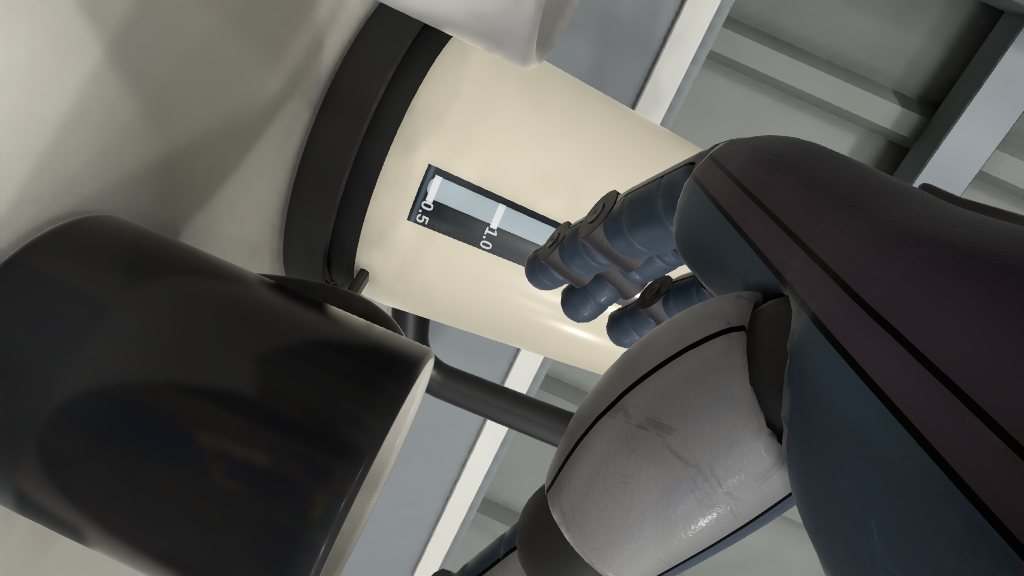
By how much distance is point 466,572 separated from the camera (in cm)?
10.4

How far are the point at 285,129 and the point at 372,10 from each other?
0.243 feet

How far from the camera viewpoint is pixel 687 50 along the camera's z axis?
561 mm

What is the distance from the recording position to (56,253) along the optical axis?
16.0cm

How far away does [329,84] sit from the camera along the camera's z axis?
299mm

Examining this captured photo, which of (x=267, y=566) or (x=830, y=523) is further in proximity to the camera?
(x=267, y=566)

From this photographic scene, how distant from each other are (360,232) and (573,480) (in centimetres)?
25.2

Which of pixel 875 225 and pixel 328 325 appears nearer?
pixel 875 225

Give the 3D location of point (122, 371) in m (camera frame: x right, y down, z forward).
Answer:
(-0.082, 0.018, 0.149)

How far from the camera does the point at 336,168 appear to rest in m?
0.30

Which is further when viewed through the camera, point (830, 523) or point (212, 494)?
point (212, 494)

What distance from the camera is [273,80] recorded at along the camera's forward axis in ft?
0.81

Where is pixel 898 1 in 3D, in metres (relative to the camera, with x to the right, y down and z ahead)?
(0.359, -0.266, 0.653)

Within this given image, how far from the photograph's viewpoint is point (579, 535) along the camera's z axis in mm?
86

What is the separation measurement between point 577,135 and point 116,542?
0.785 feet

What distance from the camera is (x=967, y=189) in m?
0.71

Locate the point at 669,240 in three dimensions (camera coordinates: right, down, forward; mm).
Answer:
(30, -9, 132)

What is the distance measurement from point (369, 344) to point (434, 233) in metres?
0.15

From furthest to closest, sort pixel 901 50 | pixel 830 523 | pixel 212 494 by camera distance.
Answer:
pixel 901 50 → pixel 212 494 → pixel 830 523

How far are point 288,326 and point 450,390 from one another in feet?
0.89

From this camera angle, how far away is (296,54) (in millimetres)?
257

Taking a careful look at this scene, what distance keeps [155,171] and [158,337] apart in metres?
0.07

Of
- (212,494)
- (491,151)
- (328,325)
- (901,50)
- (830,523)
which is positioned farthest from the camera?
(901,50)
